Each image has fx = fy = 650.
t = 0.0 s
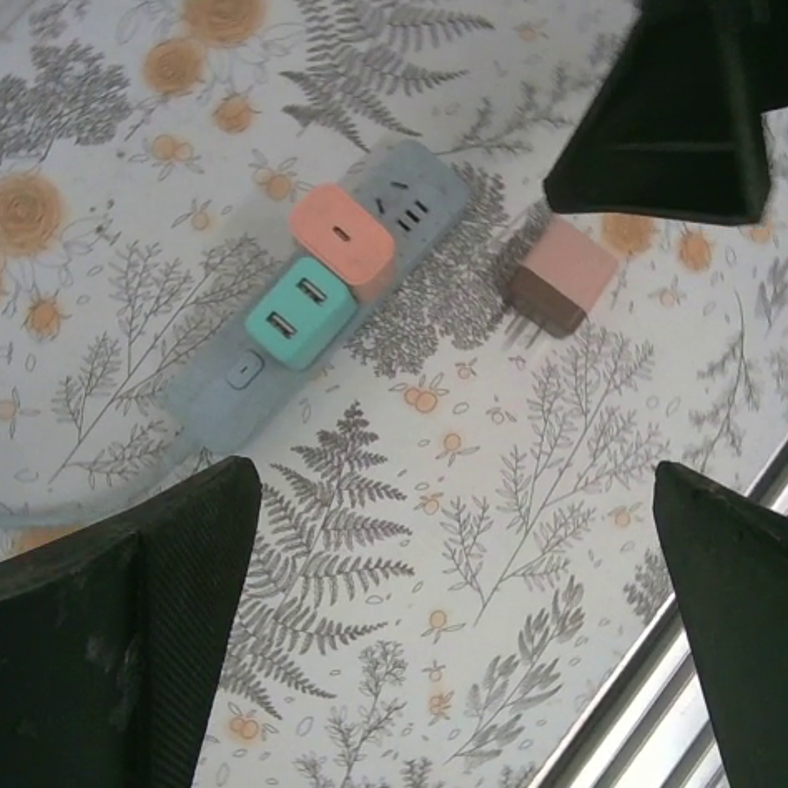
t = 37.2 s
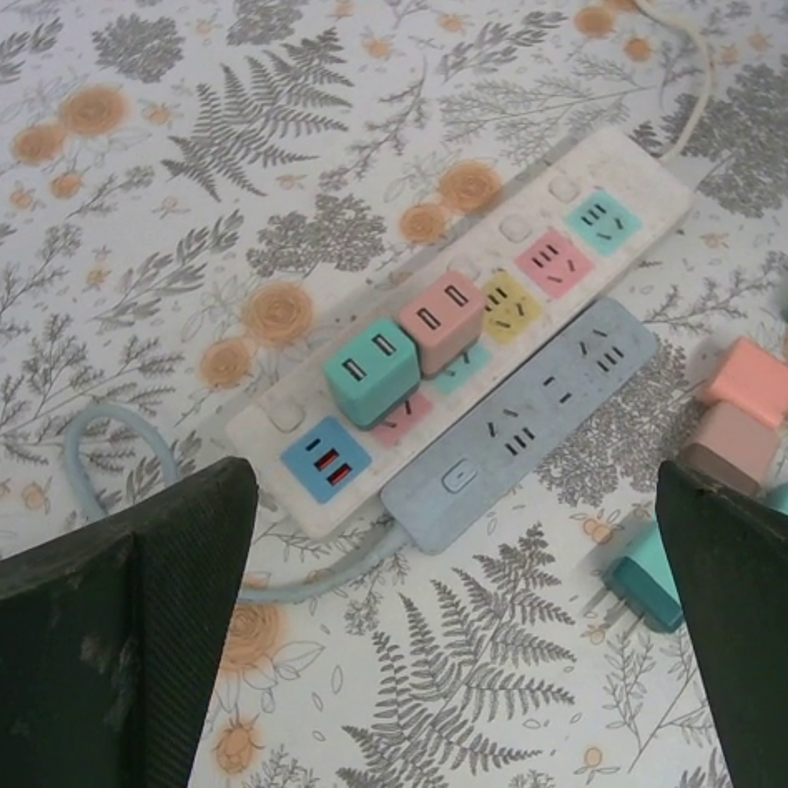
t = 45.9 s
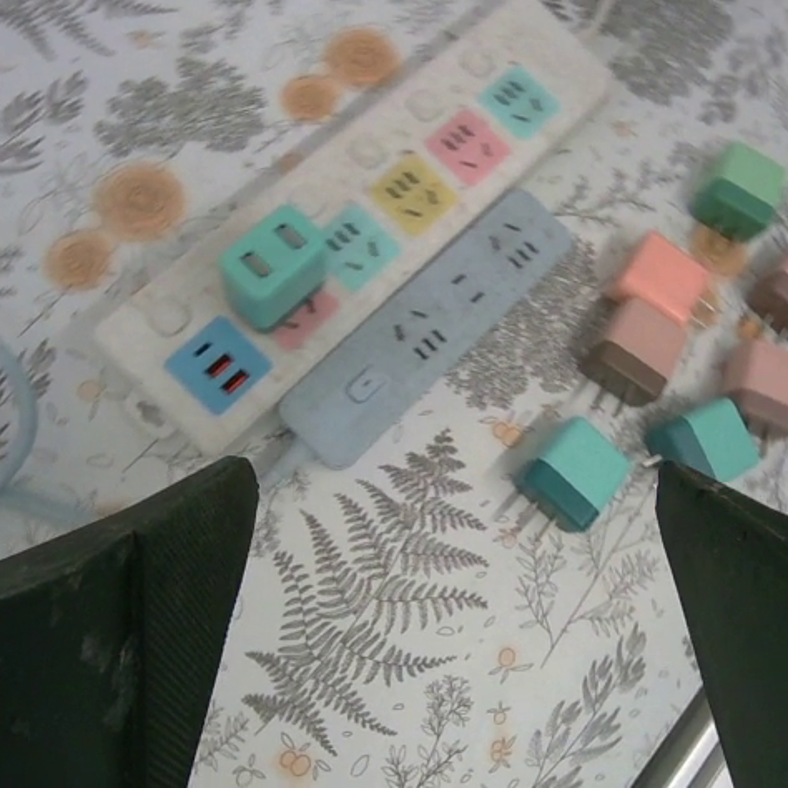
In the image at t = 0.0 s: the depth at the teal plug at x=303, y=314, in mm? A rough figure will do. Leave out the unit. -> 258
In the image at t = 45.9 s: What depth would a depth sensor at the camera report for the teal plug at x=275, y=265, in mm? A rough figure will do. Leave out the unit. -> 256
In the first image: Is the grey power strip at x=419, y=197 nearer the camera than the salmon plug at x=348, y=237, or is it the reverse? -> salmon plug
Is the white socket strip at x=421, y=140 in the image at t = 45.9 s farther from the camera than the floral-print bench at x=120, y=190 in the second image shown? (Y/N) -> N
